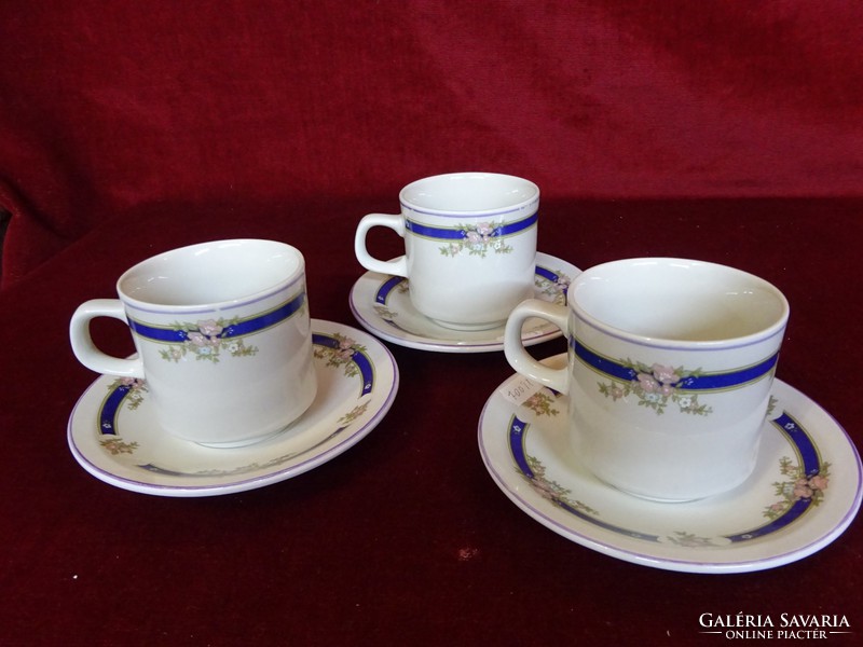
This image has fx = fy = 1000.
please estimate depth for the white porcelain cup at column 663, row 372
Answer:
337 millimeters
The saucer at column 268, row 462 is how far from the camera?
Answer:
393 millimeters
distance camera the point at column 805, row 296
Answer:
535 millimeters
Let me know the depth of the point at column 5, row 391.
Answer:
466 millimeters
